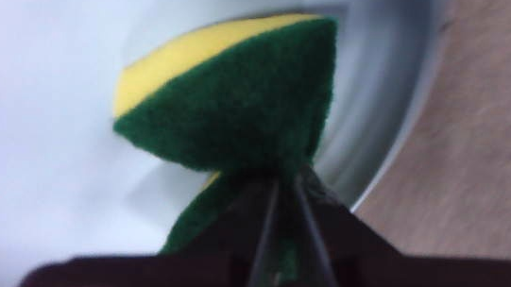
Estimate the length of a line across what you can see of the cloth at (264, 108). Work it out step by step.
Physical span ≈ 7.0 cm
Edges: (150, 153), (333, 81)
Span in the image = √((333 - 150)² + (153 - 81)²) = 197 px
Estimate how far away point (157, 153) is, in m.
0.152
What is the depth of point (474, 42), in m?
0.215
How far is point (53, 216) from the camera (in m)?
0.167
